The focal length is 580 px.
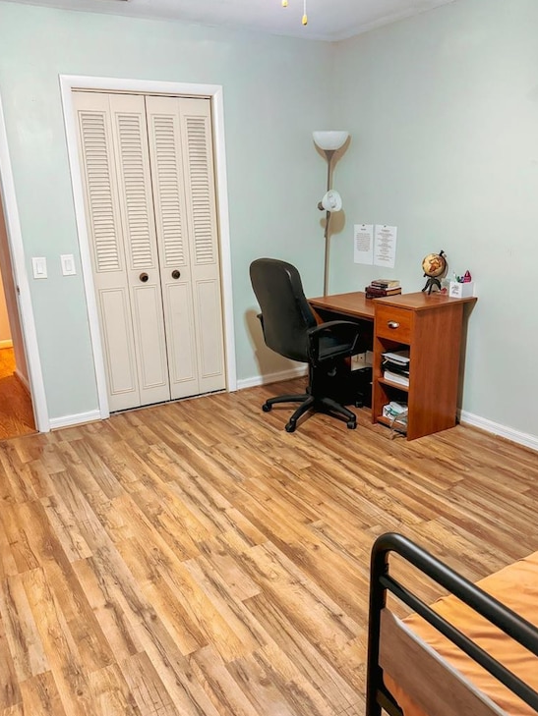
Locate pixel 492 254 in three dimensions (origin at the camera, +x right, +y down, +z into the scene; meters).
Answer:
(1.30, -0.60, 3.38)

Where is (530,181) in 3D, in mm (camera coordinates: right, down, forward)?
(1405, -949, 3117)

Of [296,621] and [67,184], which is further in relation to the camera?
[67,184]

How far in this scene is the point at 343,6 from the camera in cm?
342

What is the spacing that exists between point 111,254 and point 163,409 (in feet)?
3.67

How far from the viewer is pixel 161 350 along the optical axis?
13.7 ft

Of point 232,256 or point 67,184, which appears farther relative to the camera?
point 232,256

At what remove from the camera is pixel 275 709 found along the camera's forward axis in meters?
1.69

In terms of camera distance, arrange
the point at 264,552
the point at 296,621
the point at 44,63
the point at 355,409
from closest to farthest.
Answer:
the point at 296,621 < the point at 264,552 < the point at 44,63 < the point at 355,409

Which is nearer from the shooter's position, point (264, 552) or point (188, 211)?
point (264, 552)

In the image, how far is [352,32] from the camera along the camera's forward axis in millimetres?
4043

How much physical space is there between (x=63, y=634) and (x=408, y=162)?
3346 mm

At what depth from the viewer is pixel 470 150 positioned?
11.2 feet

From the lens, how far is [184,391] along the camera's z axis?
4.33 metres

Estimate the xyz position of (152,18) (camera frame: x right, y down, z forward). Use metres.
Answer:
(-0.70, -2.05, 3.60)

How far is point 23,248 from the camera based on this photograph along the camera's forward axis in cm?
354

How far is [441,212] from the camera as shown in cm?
367

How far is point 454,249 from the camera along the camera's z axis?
3.61 meters

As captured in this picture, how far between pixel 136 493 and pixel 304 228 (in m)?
2.49

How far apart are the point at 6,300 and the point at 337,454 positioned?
3187 millimetres

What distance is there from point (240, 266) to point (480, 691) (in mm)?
3589

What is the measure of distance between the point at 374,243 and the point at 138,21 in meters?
2.06

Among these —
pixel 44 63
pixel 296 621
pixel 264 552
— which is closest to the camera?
pixel 296 621
